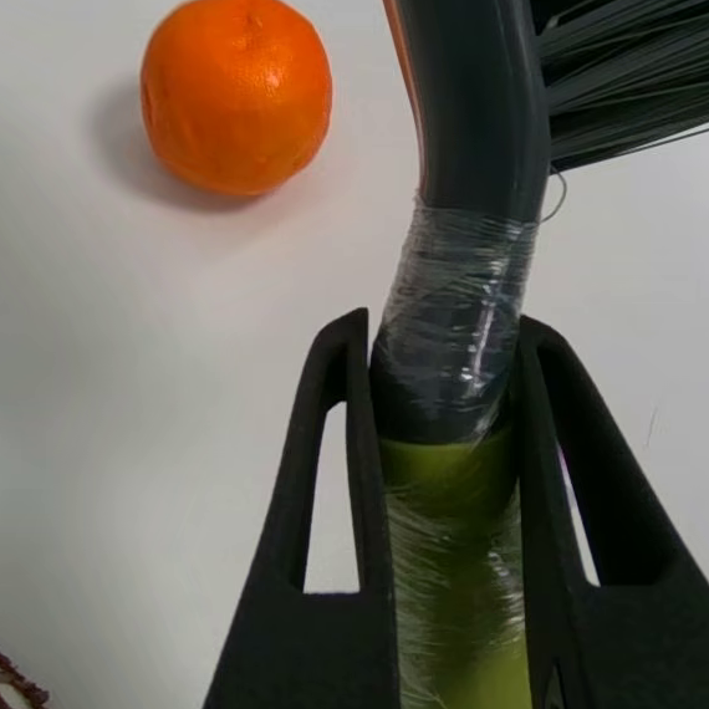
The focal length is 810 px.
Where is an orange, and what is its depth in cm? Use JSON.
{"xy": [235, 92], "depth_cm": 27.9}
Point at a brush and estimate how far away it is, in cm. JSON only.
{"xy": [454, 565], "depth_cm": 11.2}
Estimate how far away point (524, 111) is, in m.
0.09
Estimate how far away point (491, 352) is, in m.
0.10
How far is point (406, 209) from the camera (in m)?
0.37
